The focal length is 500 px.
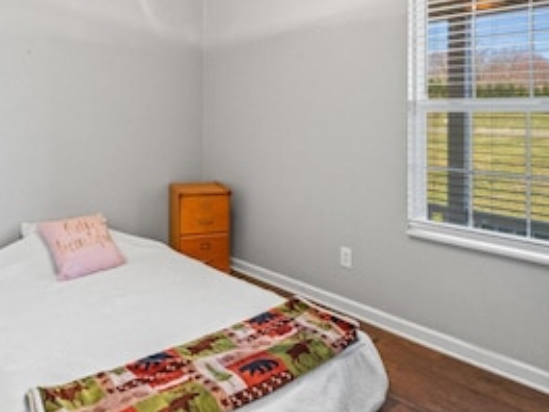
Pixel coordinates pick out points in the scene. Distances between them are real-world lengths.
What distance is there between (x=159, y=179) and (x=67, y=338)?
1.94 m

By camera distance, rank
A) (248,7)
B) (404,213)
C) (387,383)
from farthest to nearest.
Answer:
(248,7)
(404,213)
(387,383)

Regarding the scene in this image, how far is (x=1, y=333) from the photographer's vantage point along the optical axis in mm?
2186

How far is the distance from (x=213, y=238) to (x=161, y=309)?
147cm

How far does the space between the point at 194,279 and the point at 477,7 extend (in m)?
2.12

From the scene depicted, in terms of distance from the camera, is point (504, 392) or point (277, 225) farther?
point (277, 225)

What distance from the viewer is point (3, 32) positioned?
287cm

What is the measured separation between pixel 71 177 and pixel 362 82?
209 centimetres

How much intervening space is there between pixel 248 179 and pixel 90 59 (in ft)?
4.97

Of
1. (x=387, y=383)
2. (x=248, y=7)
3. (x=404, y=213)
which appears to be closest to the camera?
(x=387, y=383)

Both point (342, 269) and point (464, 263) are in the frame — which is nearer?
point (464, 263)

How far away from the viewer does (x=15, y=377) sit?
6.22ft

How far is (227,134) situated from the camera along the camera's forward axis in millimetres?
4049

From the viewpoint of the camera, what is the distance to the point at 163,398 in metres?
1.81

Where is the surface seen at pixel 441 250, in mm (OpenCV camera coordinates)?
(893, 208, 2989)

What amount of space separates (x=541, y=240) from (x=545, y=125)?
1.81ft

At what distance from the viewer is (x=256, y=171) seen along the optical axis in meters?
3.89

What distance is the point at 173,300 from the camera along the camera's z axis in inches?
103

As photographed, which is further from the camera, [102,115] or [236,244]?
[236,244]

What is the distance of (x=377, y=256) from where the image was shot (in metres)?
3.28

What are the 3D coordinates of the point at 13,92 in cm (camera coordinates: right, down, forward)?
(-171, -74, 300)

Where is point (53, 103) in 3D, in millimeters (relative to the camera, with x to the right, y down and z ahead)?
(-1536, -708, 3211)

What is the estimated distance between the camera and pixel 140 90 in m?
3.71
